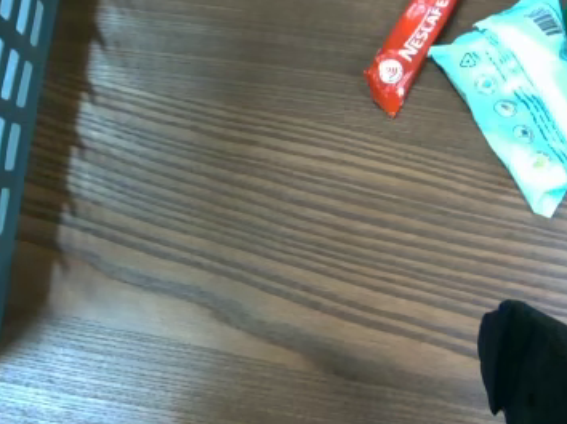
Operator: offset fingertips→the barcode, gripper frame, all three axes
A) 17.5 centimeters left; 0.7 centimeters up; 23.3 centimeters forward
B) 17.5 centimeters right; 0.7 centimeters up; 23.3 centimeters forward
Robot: B
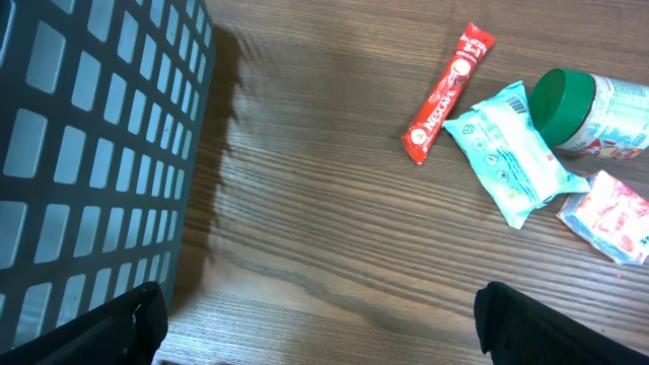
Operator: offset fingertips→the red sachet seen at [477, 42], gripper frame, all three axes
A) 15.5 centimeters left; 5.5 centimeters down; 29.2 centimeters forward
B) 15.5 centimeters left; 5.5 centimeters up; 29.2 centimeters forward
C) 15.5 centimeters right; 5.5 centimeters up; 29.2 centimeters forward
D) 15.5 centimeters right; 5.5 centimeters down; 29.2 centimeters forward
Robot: C
